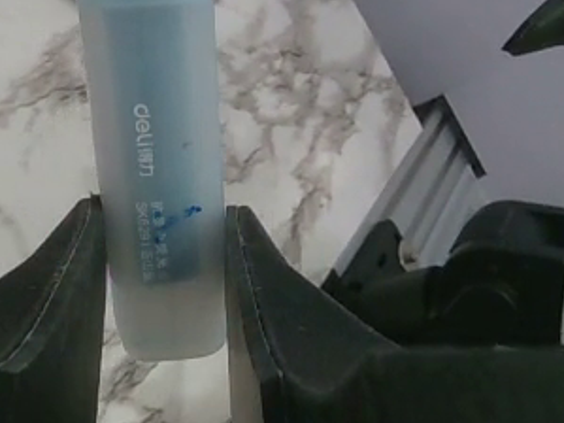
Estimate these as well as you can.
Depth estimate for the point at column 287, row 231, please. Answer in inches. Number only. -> 19.3
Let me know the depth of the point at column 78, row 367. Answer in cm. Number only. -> 10.4
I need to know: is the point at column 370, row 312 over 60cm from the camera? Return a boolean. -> False
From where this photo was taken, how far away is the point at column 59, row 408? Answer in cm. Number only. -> 9.2
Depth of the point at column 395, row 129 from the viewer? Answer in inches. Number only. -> 26.0
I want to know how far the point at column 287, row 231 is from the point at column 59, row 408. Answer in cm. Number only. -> 39.9
